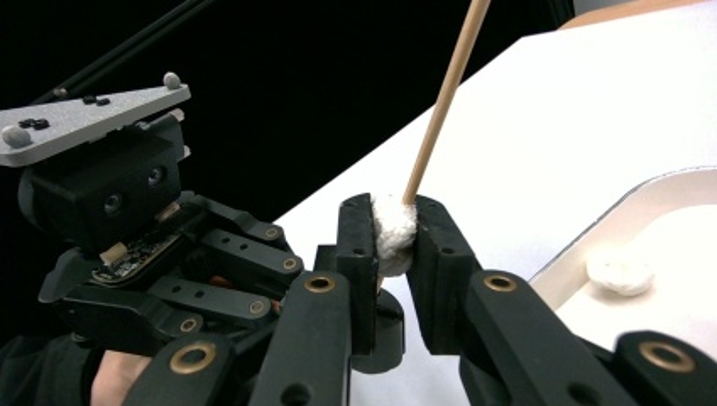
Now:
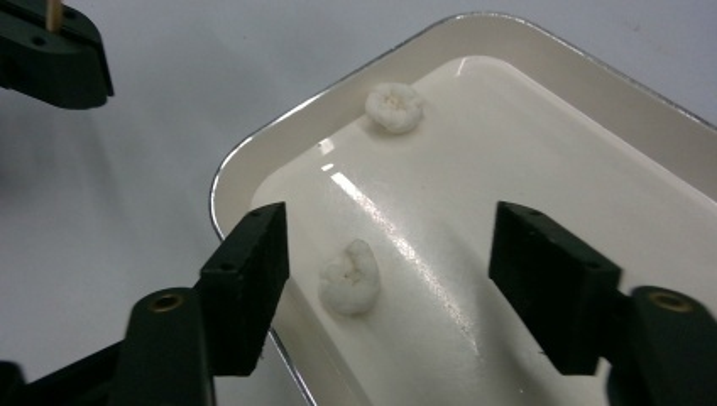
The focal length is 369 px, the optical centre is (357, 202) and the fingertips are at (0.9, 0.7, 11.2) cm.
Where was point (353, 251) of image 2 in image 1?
out of view
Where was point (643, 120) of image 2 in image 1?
out of view
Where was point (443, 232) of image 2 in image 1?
out of view
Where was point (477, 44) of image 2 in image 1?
[683, 198]
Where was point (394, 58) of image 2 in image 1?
[600, 229]
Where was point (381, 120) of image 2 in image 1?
[610, 285]
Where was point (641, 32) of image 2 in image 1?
out of view
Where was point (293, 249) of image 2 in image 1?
out of view
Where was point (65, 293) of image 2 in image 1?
out of view
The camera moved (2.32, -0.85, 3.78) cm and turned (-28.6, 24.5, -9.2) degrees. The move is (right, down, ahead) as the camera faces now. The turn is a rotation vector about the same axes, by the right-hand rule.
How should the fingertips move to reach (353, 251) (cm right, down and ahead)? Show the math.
Match in image 1: out of view, so can't triangulate
Estimated depth: about 12.3 cm
Right of the camera = (x - centre x) * depth / focal length = (353 - 357) * 12.3 / 369 = -0.1 cm
Down from the camera = (y - centre y) * depth / focal length = (251 - 202) * 12.3 / 369 = 1.6 cm
From the fingertips = (right, down, depth) - fingertips = (-0.1, 1.6, 12.3) - (0.9, 0.7, 11.2) = (-1.0, 0.9, 1.1) cm
Would closing now pinch that exact spot? maybe
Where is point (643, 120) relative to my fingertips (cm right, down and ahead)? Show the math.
Match in image 1: out of view, so can't triangulate
Estimated depth: about 13.0 cm
Right of the camera = (x - centre x) * depth / focal length = (643 - 357) * 13.0 / 369 = 10.1 cm
Down from the camera = (y - centre y) * depth / focal length = (120 - 202) * 13.0 / 369 = -2.9 cm
From the fingertips = (right, down, depth) - fingertips = (10.1, -2.9, 13.0) - (0.9, 0.7, 11.2) = (9.2, -3.6, 1.8) cm
Would closing now pinch that exact spot? no
